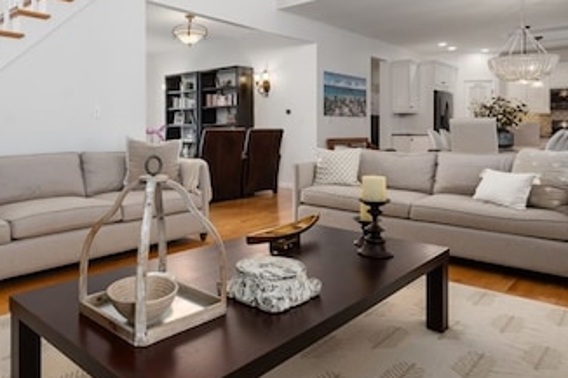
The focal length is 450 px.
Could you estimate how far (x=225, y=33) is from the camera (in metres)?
6.19

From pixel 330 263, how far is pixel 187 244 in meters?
2.06

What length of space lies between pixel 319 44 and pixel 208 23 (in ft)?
6.09

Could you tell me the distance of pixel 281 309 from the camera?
1500mm

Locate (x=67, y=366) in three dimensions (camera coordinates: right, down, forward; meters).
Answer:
(-0.91, 0.73, 1.84)

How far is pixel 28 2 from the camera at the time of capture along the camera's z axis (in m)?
3.54

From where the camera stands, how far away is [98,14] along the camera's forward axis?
3.81 metres

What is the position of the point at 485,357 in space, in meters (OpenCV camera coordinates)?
(0.82, 0.69, 2.18)

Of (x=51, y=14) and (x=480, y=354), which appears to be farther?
(x=51, y=14)

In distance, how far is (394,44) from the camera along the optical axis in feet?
28.1

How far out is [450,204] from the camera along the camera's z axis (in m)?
3.53

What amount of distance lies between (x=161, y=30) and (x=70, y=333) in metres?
5.87

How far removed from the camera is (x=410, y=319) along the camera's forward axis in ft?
8.22

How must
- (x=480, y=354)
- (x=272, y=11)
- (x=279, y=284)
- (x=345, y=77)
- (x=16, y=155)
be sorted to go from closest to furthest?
1. (x=279, y=284)
2. (x=480, y=354)
3. (x=16, y=155)
4. (x=272, y=11)
5. (x=345, y=77)

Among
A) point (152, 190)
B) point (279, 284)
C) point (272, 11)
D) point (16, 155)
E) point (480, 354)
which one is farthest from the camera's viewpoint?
point (272, 11)

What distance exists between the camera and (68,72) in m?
3.67

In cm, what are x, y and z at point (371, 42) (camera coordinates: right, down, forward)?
(148, -260, 797)

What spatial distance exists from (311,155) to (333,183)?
2669 millimetres

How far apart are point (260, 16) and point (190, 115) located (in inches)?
120

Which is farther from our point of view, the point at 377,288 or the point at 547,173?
the point at 547,173

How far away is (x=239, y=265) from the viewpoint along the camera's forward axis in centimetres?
157

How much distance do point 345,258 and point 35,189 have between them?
7.64ft

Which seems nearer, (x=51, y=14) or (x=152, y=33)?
(x=51, y=14)
